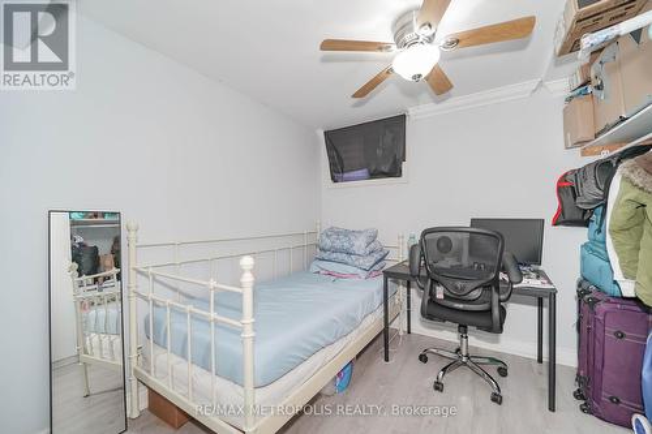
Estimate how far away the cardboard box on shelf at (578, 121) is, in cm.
192.5
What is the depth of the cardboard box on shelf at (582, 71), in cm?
191.3
